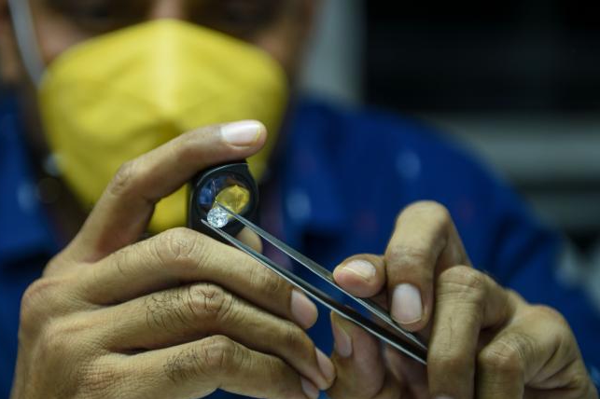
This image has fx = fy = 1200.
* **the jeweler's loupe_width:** 1 in
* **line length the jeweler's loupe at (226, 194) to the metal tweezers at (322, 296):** 2 in
